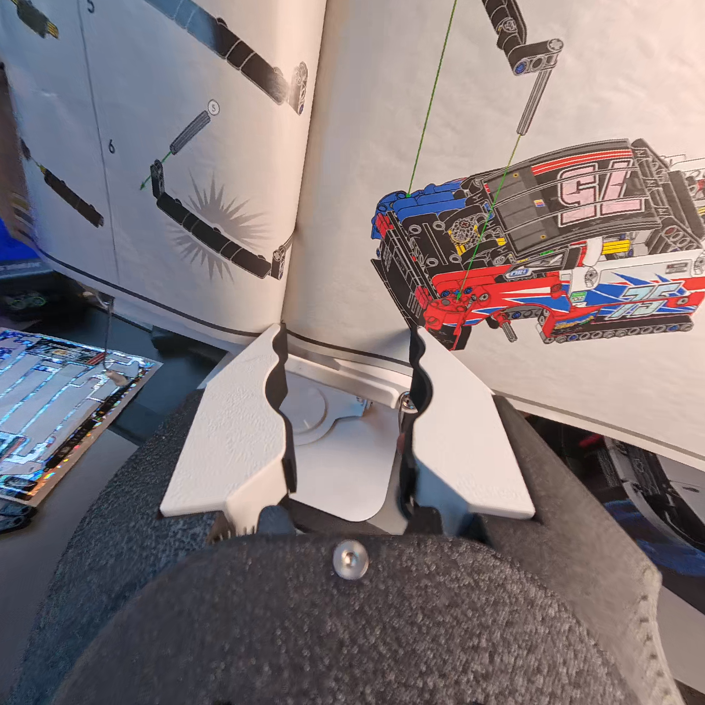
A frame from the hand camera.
I need to know: is the point at (15, 557) nearer the camera than the point at (236, 180) is? Answer in JSON.
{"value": false}
depth from camera for the point at (660, 367)
(in m) Answer in JSON.
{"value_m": 0.138}
For the point at (377, 482) and the point at (368, 272), how much farther from the camera is the first? (in m) Answer in JSON.
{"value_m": 0.138}
Given 0.06 m, is the point at (476, 62) nearer the camera than that? Answer in JSON.
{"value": false}
Camera distance of the point at (525, 297)? (in m) Answer in JSON.
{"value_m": 0.138}
How far from the point at (377, 482) is the point at (236, 180)? (in m) Answer in JSON.
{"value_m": 0.263}
Distance from the point at (476, 62) to the point at (15, 557)? (in m) Answer in JSON.
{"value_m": 0.409}
